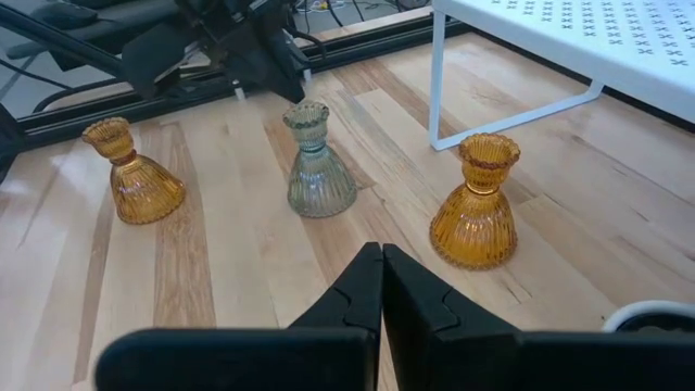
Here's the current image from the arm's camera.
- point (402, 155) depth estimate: 380 millimeters
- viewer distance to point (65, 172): 427 millimeters
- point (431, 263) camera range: 276 millimeters
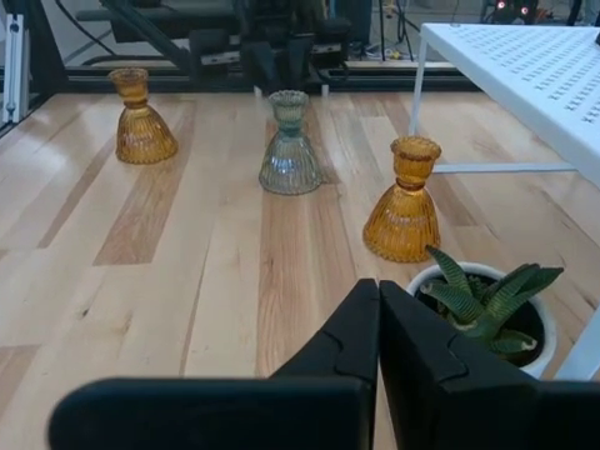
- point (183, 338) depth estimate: 276 millimeters
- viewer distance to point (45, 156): 486 millimeters
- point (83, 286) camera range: 318 millimeters
